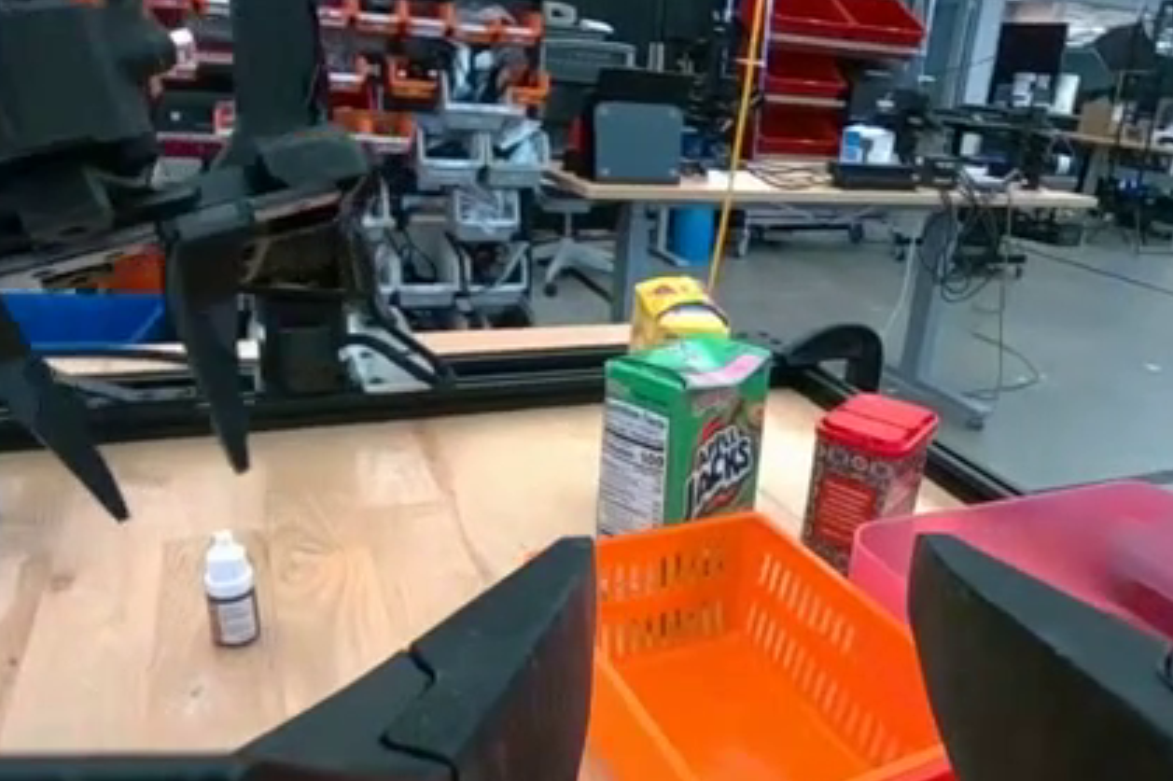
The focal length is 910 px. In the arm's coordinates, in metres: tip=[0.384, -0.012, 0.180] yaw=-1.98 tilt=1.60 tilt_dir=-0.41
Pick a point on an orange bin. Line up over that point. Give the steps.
Orange bin: at (760, 715)
Going straight down, the gripper lands: below the picture
Error right in the picture ≈ 0.037 m
Error up in the picture ≈ 0.204 m
Picture right, in the arm's axes = (cos(yaw), sin(yaw)) = (cos(-1.98), sin(-1.98)) = (-0.398, -0.917)
Picture up, in the arm's axes = (-sin(yaw), cos(yaw)) = (0.917, -0.398)
Move = error right · picture right + error up · picture up = 0.037 · (-0.398, -0.917) + 0.204 · (0.917, -0.398) = (0.172, -0.115) m
Goal = tip + move = (0.384, -0.012) + (0.172, -0.115) = (0.556, -0.127) m
Length of the move = √(0.172² + (-0.115)²) = 0.207 m
Lined up already (within 0.02 m)? 0.207 ≥ 0.02, so no
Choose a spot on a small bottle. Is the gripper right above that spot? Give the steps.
Small bottle: at (225, 561)
Going straight down, the gripper lands: below the picture
Error right in the picture ≈ -0.182 m
Error up in the picture ≈ 0.227 m
Picture right, in the arm's axes = (cos(yaw), sin(yaw)) = (cos(-1.98), sin(-1.98)) = (-0.398, -0.917)
Picture up, in the arm's axes = (-sin(yaw), cos(yaw)) = (0.917, -0.398)
Move = error right · picture right + error up · picture up = -0.182 · (-0.398, -0.917) + 0.227 · (0.917, -0.398) = (0.281, 0.077) m
Goal = tip + move = (0.384, -0.012) + (0.281, 0.077) = (0.665, 0.065) m
Length of the move = √(0.281² + 0.077²) = 0.291 m
Lined up (within 0.02 m)? 0.291 ≥ 0.02, so no
